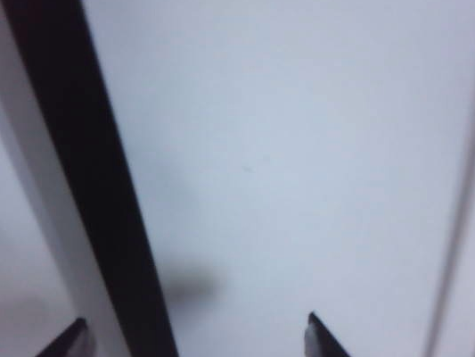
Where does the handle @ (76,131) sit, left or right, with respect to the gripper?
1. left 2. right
1
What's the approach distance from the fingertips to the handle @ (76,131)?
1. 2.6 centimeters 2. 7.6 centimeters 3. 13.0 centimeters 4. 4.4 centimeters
1
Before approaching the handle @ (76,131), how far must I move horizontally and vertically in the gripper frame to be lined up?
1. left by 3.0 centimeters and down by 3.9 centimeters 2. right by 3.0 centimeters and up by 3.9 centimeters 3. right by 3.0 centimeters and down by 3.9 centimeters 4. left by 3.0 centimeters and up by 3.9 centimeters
4
